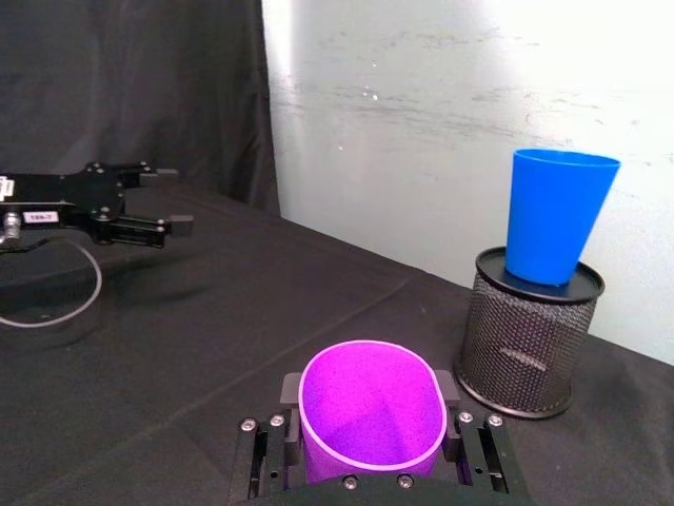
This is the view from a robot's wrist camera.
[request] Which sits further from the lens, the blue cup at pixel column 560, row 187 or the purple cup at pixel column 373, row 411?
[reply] the blue cup
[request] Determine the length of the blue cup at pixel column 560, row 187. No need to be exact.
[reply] approximately 0.09 meters
